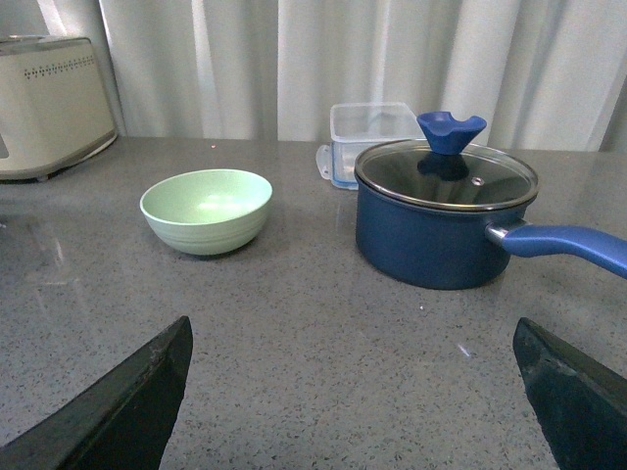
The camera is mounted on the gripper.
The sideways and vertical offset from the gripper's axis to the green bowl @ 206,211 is 139 millimetres to the left and 136 millimetres down.
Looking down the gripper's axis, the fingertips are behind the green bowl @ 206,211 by 348 millimetres.
